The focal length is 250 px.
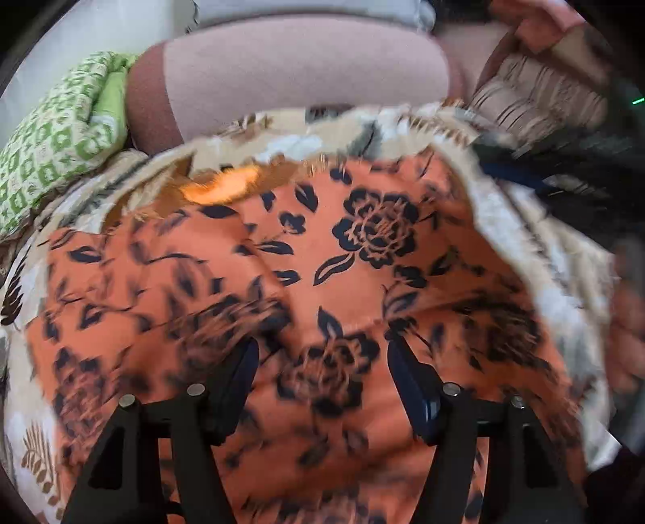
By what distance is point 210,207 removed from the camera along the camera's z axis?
0.676 feet

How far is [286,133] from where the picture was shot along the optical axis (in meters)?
0.317

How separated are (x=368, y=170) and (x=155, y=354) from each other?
24.7cm

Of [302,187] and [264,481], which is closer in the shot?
[264,481]

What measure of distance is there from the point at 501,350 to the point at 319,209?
0.198m

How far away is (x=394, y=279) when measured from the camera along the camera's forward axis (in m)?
0.184

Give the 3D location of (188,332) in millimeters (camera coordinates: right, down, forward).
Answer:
(-90, 38, 150)

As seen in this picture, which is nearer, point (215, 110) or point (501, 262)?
point (501, 262)

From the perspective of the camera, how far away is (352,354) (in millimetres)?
160

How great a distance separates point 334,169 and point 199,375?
0.709 feet

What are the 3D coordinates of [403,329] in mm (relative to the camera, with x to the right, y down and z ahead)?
(60, 38, 169)

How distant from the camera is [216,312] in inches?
6.18

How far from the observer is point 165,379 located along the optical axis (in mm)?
134

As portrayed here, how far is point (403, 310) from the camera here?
0.576 feet

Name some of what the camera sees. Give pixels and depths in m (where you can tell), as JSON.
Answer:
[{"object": "leaf-patterned blanket", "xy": [290, 141], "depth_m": 0.304}, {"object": "pink bolster", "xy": [298, 76], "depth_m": 0.343}, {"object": "green patterned cushion", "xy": [60, 136]}]

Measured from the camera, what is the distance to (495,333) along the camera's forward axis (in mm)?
167

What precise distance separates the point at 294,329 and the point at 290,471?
3.80 inches

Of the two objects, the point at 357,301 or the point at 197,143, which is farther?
the point at 197,143
